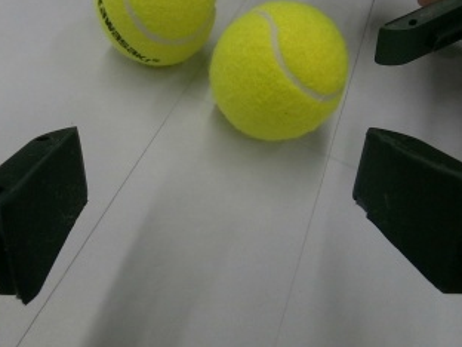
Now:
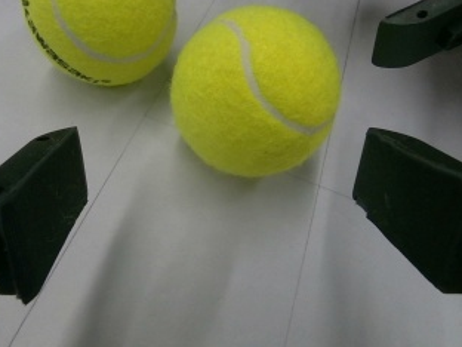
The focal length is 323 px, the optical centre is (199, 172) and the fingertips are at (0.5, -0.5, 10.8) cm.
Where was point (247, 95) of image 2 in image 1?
[273, 65]
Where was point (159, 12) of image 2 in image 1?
[204, 5]
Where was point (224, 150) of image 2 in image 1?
[252, 111]
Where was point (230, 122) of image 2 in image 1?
[259, 87]
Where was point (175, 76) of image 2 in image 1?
[215, 54]
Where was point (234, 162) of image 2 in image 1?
[260, 122]
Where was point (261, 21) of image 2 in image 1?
[287, 11]
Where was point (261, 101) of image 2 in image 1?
[284, 71]
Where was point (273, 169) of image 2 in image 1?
[291, 131]
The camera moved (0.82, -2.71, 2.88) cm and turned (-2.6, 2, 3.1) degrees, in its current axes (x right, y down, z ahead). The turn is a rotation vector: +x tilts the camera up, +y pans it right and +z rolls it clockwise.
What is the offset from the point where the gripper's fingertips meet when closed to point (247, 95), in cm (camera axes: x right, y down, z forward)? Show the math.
In image 1: (273, 65)
Lens distortion: small
With the camera's turn undone = (273, 65) rotated by (2.6, -2, -3.1) degrees = (256, 46)
Disparity in y = 46 - 95 = -49 px
Pixels from centre = 46 - 172 = -126 px
Depth = (focal length * move down - pixels from centre * move ahead) / disparity = (323 * (-2.71) - (-126) * 2.88) / (-49) = (-875.33 - (-362.88)) / (-49) = -512.45 / (-49) = 10.5 cm
Right of the camera = (x - centre x) * depth / focal length = (247 - 199) * 10.5 / 323 = 1.6 cm
Down from the camera = (y - centre y) * depth / focal length = (95 - 172) * 10.5 / 323 = -2.5 cm
Offset = (right, down, depth) - fingertips = (1.6, -2.5, 10.5) - (0.5, -0.5, 10.8) = (1.1, -2.0, -0.3) cm
Between the fingers? no
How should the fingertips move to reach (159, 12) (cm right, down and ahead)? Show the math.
In image 1: (204, 5)
Lens distortion: small
With the camera's turn undone = (204, 5) rotated by (2.6, -2, -3.1) degrees = (183, -14)
Disparity in y = -14 - 12 = -26 px
Pixels from centre = -14 - 172 = -186 px
Depth = (focal length * move down - pixels from centre * move ahead) / disparity = (323 * (-2.71) - (-186) * 2.88) / (-26) = (-875.33 - (-535.68)) / (-26) = -339.65 / (-26) = 13.1 cm
Right of the camera = (x - centre x) * depth / focal length = (159 - 199) * 13.1 / 323 = -1.6 cm
Down from the camera = (y - centre y) * depth / focal length = (12 - 172) * 13.1 / 323 = -6.5 cm
Offset = (right, down, depth) - fingertips = (-1.6, -6.5, 13.1) - (0.5, -0.5, 10.8) = (-2.1, -6.0, 2.3) cm
Between the fingers? no
